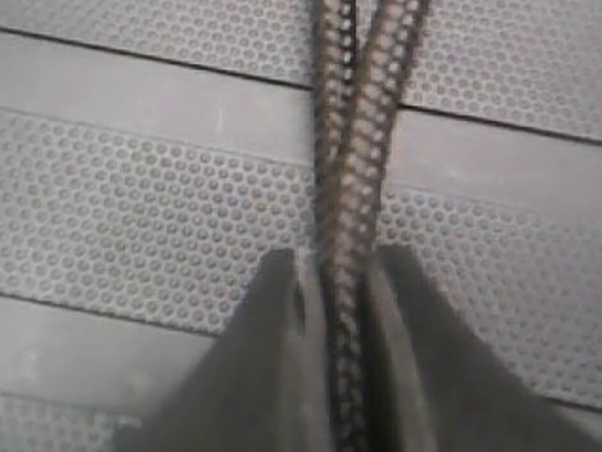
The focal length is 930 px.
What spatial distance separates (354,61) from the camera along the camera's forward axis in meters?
0.135

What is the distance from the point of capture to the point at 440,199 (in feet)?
0.444

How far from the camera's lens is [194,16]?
5.58 inches

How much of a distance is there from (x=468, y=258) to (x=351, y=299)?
0.037 m

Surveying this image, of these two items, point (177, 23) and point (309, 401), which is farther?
point (177, 23)

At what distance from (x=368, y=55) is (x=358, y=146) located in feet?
0.047

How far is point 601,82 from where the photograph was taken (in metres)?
0.139

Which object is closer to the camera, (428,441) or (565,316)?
(428,441)

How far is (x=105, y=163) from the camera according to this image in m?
0.137

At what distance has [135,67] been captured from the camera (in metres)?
0.140

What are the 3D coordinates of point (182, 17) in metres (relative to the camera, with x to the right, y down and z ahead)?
(-0.018, -0.032, 0.142)

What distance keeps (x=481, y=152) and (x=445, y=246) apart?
15 mm

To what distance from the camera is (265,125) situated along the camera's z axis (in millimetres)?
138

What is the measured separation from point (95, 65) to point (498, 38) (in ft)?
0.203

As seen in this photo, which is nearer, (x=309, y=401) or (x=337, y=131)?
(x=309, y=401)

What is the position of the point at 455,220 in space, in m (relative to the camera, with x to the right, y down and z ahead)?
(0.022, -0.001, 0.135)

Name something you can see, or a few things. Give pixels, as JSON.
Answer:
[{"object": "black cord", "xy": [351, 174]}]

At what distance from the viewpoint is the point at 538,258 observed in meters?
0.133
